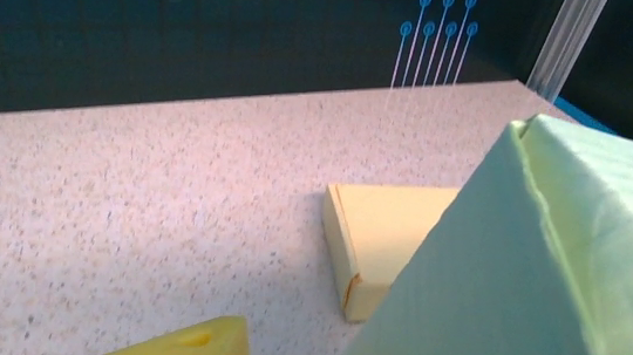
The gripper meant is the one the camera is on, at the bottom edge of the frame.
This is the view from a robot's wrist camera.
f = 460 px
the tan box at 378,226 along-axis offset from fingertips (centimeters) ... 22.7
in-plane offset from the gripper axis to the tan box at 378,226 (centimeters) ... 4.2 right, 12.2 down
